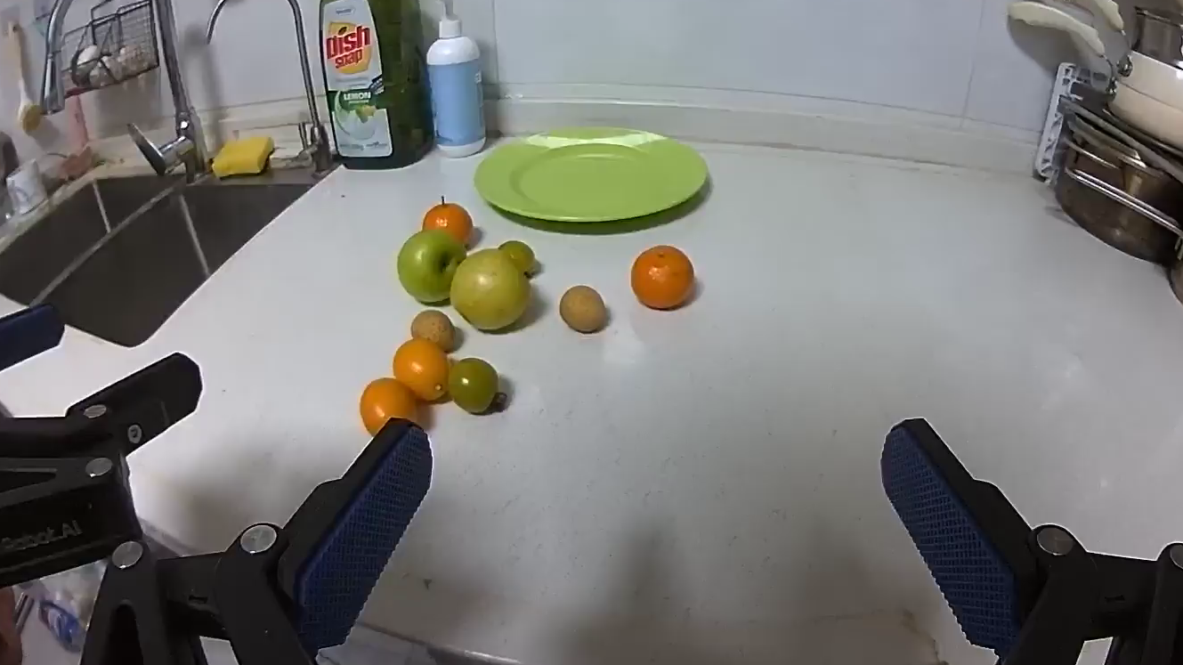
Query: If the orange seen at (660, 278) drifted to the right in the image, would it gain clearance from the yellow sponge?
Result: yes
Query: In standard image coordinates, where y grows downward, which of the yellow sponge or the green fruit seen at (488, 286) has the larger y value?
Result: the green fruit
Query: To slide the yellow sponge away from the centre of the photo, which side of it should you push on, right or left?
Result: right
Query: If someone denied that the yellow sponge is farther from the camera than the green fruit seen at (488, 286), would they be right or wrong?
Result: wrong
